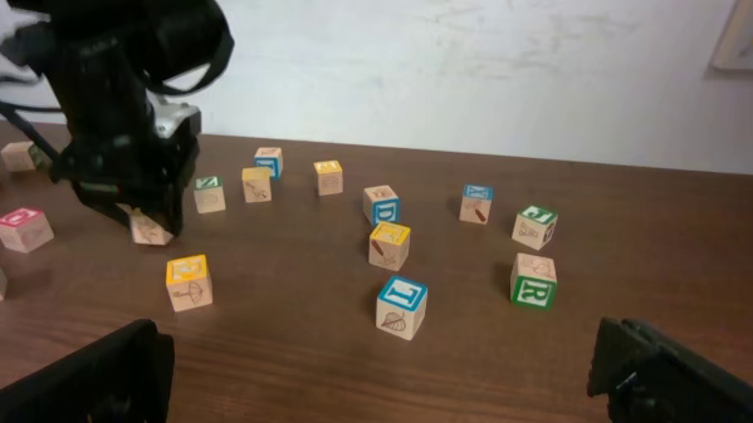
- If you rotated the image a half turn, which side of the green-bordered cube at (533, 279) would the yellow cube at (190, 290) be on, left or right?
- Right
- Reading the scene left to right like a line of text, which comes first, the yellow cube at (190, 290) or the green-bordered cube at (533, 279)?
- The yellow cube
